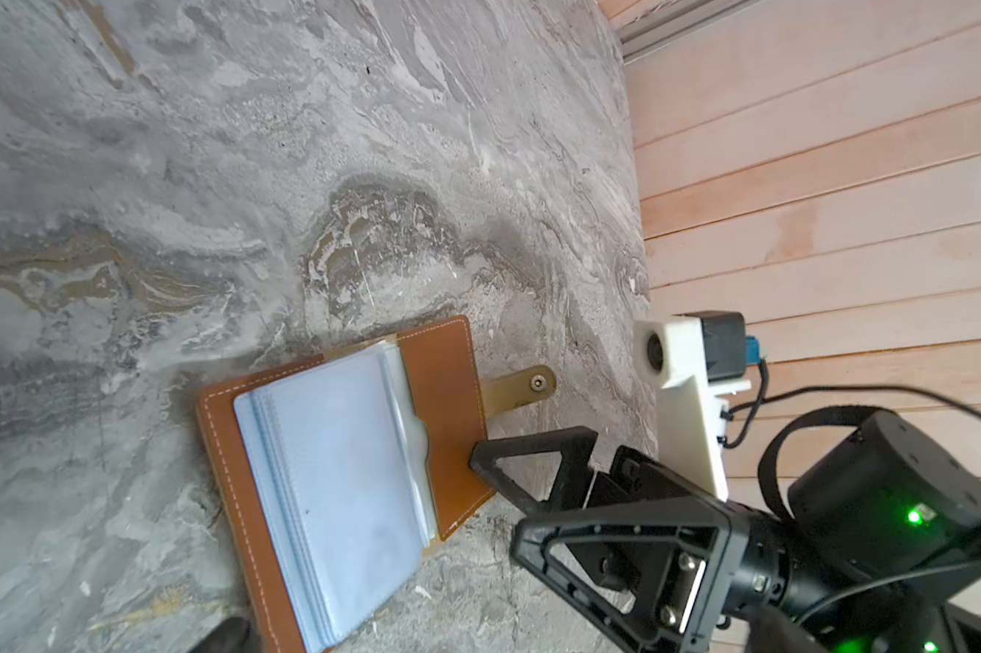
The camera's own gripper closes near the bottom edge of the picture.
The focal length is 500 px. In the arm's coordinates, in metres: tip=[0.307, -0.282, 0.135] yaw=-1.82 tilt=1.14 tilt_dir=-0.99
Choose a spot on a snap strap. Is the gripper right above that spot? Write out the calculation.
Snap strap: pixel (521, 386)
Where the gripper would land: (178, 587)
Gap right in the picture ≈ 0.171 m
Gap up in the picture ≈ 0.088 m
Picture right, in the arm's axes = (cos(yaw), sin(yaw)) = (cos(-1.82), sin(-1.82)) = (-0.247, -0.969)
Picture up, in the arm's axes = (-sin(yaw), cos(yaw)) = (0.969, -0.247)
Move = gap right × picture right + gap up × picture up = 0.171 × (-0.247, -0.969) + 0.088 × (0.969, -0.247) = (0.043, -0.187) m
New position = tip + move = (0.307, -0.282) + (0.043, -0.187) = (0.350, -0.469) m
Distance to move = √(0.043² + (-0.187)²) = 0.192 m
Lined up (within 0.02 m)? 0.192 ≥ 0.02, so no
